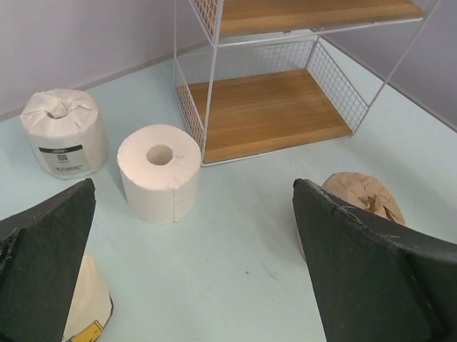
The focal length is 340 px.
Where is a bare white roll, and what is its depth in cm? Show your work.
Location: (159, 157)
Edge pixels: (150, 125), (174, 221)
Size in pixels = sqrt((174 - 150)^2 + (221 - 125)^2) = 99 px
Actual size ≈ 14.4 cm
Distance = focal length * actual size / size in pixels = 340 * 14.4 / 99 = 49.5 cm
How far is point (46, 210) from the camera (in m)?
0.11
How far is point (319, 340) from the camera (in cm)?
42.4
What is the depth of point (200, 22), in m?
0.43
